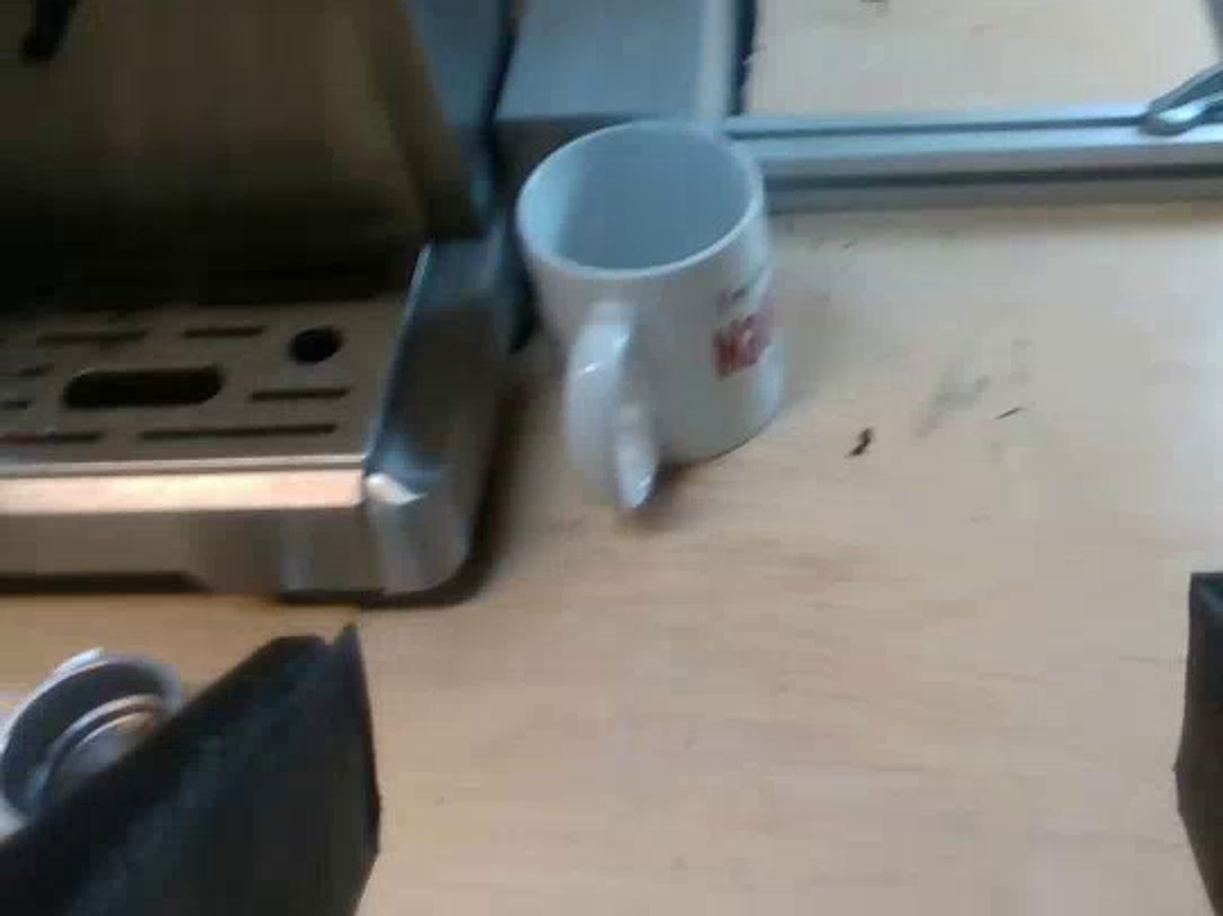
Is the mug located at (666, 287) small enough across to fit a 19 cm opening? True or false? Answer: true
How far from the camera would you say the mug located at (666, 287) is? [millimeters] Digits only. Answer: 434
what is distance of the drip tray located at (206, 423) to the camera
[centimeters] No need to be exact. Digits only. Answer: 46
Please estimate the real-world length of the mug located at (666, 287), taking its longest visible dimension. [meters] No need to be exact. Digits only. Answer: 0.12
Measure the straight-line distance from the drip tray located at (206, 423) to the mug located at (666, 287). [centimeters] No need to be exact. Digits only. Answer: 16
